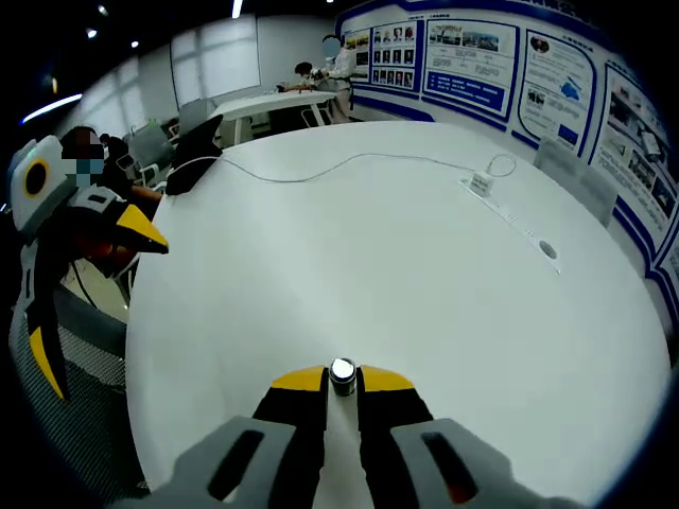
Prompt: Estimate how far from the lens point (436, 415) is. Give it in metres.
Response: 0.130

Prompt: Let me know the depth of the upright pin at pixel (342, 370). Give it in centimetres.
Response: 10.5

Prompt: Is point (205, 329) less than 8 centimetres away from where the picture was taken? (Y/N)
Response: N

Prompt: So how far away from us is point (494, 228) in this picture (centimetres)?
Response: 28.1

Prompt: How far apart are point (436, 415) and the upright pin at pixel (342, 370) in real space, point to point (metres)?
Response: 0.097

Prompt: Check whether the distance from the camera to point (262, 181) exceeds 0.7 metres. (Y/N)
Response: N

